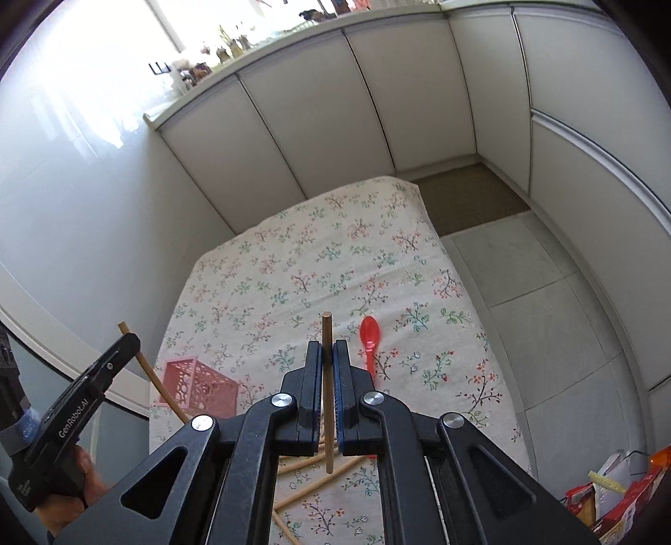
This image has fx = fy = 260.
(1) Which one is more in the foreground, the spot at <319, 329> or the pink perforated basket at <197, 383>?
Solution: The pink perforated basket at <197, 383>.
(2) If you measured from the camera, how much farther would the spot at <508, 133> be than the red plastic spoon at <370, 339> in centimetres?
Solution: Approx. 27.0 cm.
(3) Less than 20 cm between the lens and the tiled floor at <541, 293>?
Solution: No.
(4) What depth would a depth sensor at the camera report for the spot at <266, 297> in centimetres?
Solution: Approx. 48.8 cm.
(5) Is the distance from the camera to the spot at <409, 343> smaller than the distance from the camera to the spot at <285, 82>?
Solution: Yes.
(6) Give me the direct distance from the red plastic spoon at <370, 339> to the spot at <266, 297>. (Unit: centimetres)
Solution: Approx. 23.4 cm.
